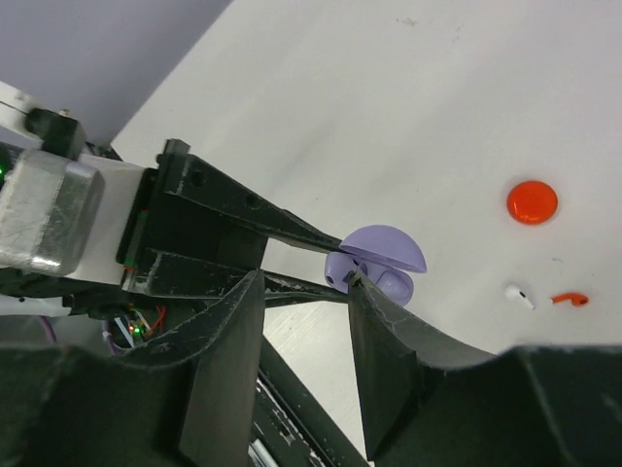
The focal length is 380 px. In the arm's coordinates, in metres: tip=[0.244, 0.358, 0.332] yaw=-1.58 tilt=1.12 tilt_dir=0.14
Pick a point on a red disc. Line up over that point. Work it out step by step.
Red disc: at (532, 199)
Spot straight below the gripper: (339, 287)
Error right in the image ≈ 0.156 m
Error up in the image ≈ 0.104 m
Image right, in the arm's axes = (cos(yaw), sin(yaw)) = (cos(-1.58), sin(-1.58)) = (-0.009, -1.000)
Image up, in the arm's axes = (-sin(yaw), cos(yaw)) = (1.000, -0.009)
Move = error right × image right + error up × image up = 0.156 × (-0.009, -1.000) + 0.104 × (1.000, -0.009) = (0.103, -0.157) m
New position = tip + move = (0.244, 0.358) + (0.103, -0.157) = (0.347, 0.201) m
Distance to move = √(0.103² + (-0.157)²) = 0.188 m
Lined up before the move (within 0.02 m)? 0.188 ≥ 0.02, so no
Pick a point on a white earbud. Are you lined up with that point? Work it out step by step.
White earbud: at (512, 292)
Spot straight below the gripper: (339, 287)
Error right in the image ≈ 0.129 m
Error up in the image ≈ 0.007 m
Image right, in the arm's axes = (cos(yaw), sin(yaw)) = (cos(-1.58), sin(-1.58)) = (-0.009, -1.000)
Image up, in the arm's axes = (-sin(yaw), cos(yaw)) = (1.000, -0.009)
Move = error right × image right + error up × image up = 0.129 × (-0.009, -1.000) + 0.007 × (1.000, -0.009) = (0.006, -0.129) m
New position = tip + move = (0.244, 0.358) + (0.006, -0.129) = (0.250, 0.229) m
Distance to move = √(0.006² + (-0.129)²) = 0.129 m
Lined up (within 0.02 m)? 0.129 ≥ 0.02, so no
